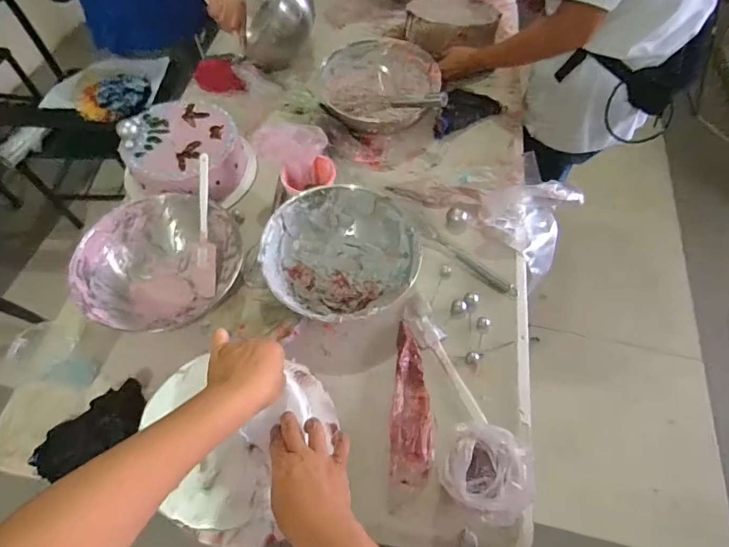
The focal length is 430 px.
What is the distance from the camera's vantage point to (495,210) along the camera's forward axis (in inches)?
27.50

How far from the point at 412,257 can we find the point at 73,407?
52.7 centimetres

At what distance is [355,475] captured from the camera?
568mm

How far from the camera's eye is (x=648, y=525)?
3.934 ft

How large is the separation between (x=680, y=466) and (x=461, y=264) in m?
1.04

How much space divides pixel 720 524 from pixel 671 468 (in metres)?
0.15

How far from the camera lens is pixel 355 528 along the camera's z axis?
39.7 cm

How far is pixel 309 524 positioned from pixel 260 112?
0.78 metres

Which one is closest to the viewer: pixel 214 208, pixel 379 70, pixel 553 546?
pixel 214 208

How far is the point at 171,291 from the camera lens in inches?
27.43

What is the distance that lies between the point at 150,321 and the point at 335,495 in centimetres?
41.3

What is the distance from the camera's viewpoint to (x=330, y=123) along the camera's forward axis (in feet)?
2.74

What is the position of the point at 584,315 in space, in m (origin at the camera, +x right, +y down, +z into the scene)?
(0.768, 0.146, 1.504)

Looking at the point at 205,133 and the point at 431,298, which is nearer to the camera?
the point at 431,298

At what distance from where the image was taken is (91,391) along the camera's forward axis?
602 millimetres

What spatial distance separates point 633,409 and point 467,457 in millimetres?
1166

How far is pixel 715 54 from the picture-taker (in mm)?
2063

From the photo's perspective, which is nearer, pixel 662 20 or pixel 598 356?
pixel 662 20

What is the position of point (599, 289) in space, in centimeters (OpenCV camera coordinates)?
(82.8, 5.7, 151.9)

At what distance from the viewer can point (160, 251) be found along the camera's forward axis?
714 mm

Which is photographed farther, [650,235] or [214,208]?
[650,235]

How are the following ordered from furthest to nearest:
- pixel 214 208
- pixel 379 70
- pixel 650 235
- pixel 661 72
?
pixel 650 235, pixel 379 70, pixel 661 72, pixel 214 208

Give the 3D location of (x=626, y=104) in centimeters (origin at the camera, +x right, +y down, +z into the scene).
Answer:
(49.6, -32.0, 81.5)
